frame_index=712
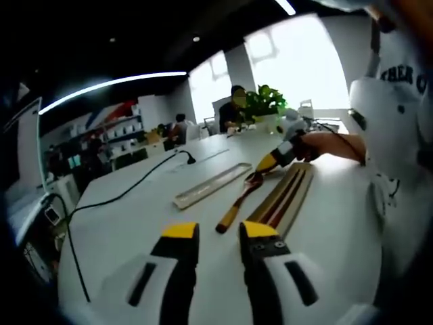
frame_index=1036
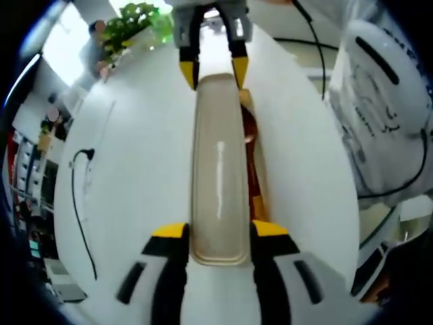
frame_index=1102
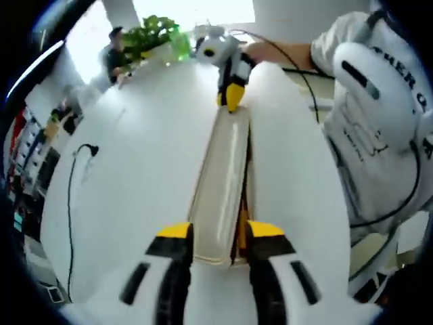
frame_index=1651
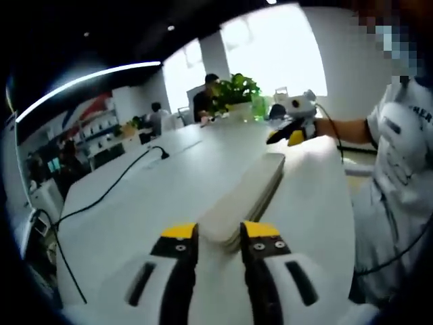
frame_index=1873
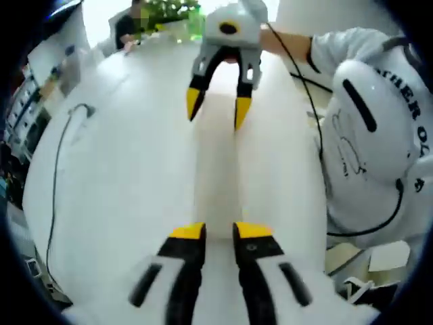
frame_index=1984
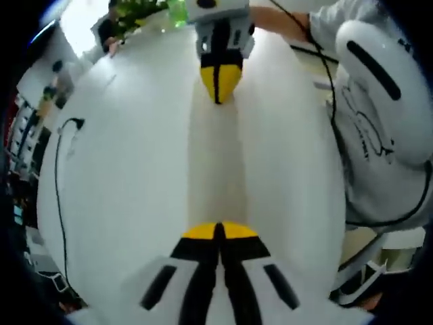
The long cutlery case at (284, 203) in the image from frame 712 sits 21 centimetres from the camera.
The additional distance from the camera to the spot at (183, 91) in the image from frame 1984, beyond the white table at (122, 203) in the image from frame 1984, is 6 centimetres.
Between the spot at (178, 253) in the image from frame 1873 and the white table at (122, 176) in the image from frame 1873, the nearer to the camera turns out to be the spot at (178, 253) in the image from frame 1873.
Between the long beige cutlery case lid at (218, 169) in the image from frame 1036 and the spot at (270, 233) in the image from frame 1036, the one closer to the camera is the spot at (270, 233) in the image from frame 1036.
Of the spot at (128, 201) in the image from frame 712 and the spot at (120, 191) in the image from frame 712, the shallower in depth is the spot at (128, 201) in the image from frame 712.
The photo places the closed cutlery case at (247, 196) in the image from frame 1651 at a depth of 20 centimetres.
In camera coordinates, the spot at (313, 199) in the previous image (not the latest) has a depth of 18 centimetres.
